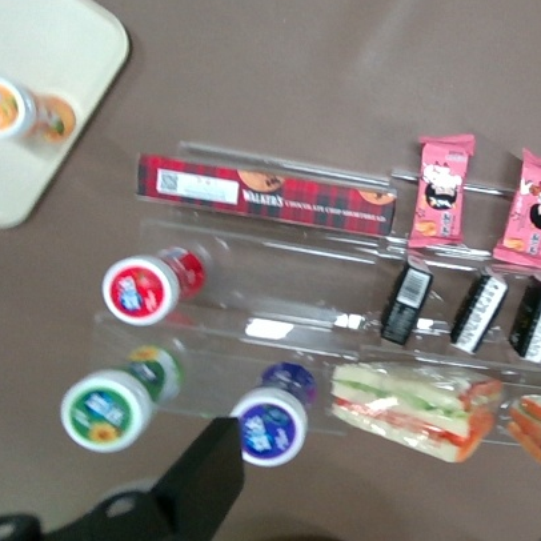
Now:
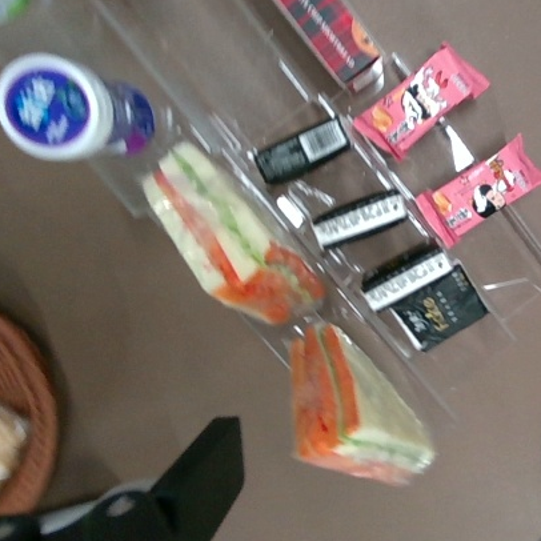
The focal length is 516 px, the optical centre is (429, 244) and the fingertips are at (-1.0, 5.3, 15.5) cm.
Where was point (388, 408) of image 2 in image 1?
out of view
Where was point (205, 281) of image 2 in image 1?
[444, 456]
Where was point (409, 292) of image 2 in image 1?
out of view
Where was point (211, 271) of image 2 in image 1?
[441, 446]
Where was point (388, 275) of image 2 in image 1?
[528, 332]
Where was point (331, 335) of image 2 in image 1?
[529, 404]
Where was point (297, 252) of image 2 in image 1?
[470, 378]
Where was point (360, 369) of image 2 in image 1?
out of view
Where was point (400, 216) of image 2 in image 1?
[504, 290]
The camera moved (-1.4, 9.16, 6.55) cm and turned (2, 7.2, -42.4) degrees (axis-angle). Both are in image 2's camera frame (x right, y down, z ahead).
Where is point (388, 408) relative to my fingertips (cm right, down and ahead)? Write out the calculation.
Match in image 1: out of view, so can't triangulate
Depth ~ 36.0 cm
Right of the camera = (x - centre x) * depth / focal length = (388 - 429) * 36.0 / 516 = -2.9 cm
Down from the camera = (y - centre y) * depth / focal length = (408 - 244) * 36.0 / 516 = 11.4 cm
Offset = (right, down, depth) - fingertips = (-2.9, 11.4, 36.0) - (-1.0, 5.3, 15.5) = (-1.9, 6.1, 20.5) cm
If I closed now, would that point be between the fingertips? no
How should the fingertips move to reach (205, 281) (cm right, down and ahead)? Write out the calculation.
Match in image 1: (444, 456)
Lens distortion: small
Without the rotation = (444, 456) rotated by (-2, -7.2, 42.4) degrees = (225, 410)
Parallax in y = 410 - 281 = 129 px
Pixels from centre = 410 - 244 = 166 px
Depth = (focal length * move down - pixels from centre * move ahead) / parallax = (516 * 9.16 - 166 * 6.55) / 129 = (4726.56 - 1087.3) / 129 = 3639.26 / 129 = 28.2 cm
Right of the camera = (x - centre x) * depth / focal length = (205 - 429) * 28.2 / 516 = -12.2 cm
Down from the camera = (y - centre y) * depth / focal length = (281 - 244) * 28.2 / 516 = 2.0 cm
Offset = (right, down, depth) - fingertips = (-12.2, 2.0, 28.2) - (-1.0, 5.3, 15.5) = (-11.2, -3.3, 12.7) cm
If I closed now, would that point be between the fingertips? no
